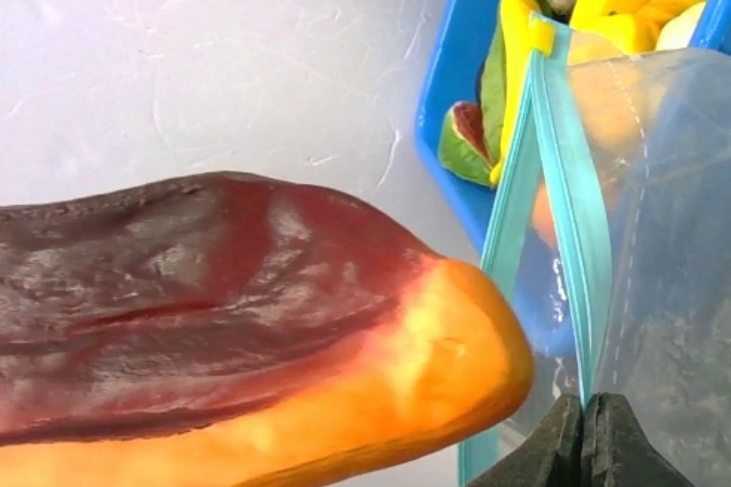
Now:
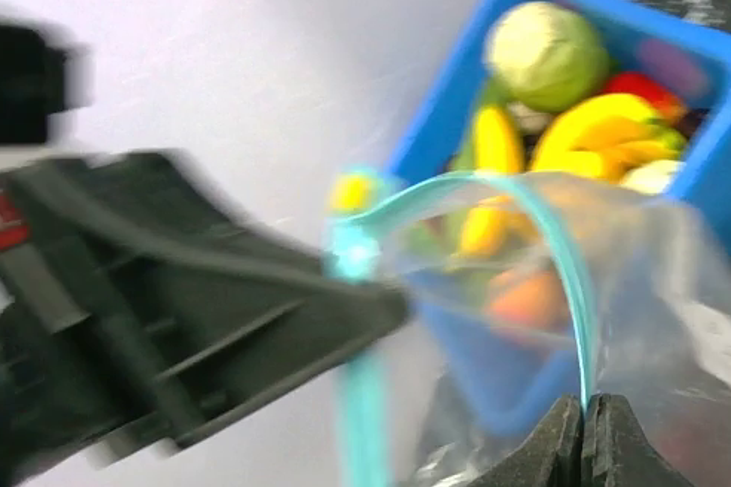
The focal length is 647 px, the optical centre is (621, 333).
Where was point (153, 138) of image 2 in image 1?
[185, 93]
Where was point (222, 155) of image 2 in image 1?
[256, 99]
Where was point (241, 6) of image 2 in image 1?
out of view
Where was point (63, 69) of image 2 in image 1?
moved
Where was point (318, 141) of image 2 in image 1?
[350, 67]
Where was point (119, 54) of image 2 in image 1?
[131, 8]
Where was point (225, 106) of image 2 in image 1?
[247, 45]
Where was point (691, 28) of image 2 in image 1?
out of view
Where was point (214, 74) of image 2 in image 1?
[229, 13]
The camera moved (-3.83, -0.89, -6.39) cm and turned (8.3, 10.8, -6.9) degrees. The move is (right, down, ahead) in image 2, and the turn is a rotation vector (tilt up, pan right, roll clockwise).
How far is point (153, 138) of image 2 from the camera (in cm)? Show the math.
Match in image 1: (185, 93)
Lens distortion: small
Corrected for the turn = (185, 93) rotated by (-8.3, -10.8, 6.9) degrees = (43, 104)
Parallax in x = 43 − 153 = -110 px
Pixels from centre = 43 − 621 = -578 px
Depth = (focal length × move right − pixels from centre × move ahead) / parallax = (647 × (-3.83) − (-578) × (-6.39)) / (-110) = (-2478.01 − 3693.42) / (-110) = -6171.43 / (-110) = 56.1 cm
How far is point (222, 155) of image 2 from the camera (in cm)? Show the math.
Match in image 1: (256, 99)
Lens distortion: small
Corrected for the turn = (256, 99) rotated by (-8.3, -10.8, 6.9) degrees = (128, 125)
Parallax in x = 128 − 222 = -94 px
Pixels from centre = 128 − 621 = -493 px
Depth = (focal length × move right − pixels from centre × move ahead) / parallax = (647 × (-3.83) − (-493) × (-6.39)) / (-94) = (-2478.01 − 3150.27) / (-94) = -5628.28 / (-94) = 59.9 cm
